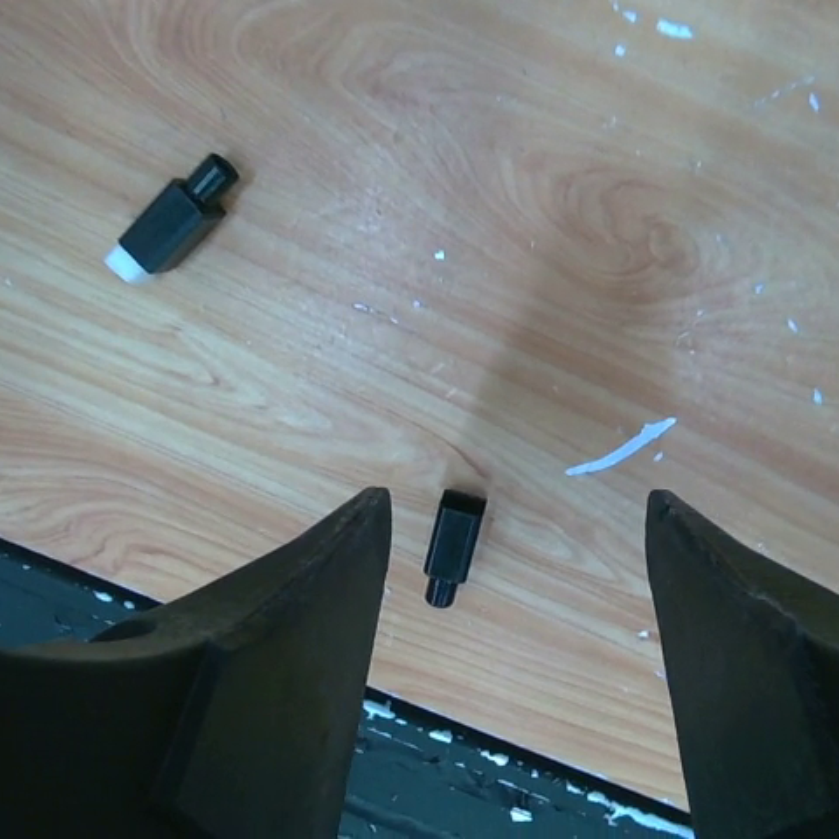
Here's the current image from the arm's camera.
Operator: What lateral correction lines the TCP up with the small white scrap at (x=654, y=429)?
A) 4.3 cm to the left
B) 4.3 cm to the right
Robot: B
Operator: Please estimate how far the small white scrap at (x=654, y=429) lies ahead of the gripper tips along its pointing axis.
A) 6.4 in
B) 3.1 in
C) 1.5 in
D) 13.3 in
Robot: C
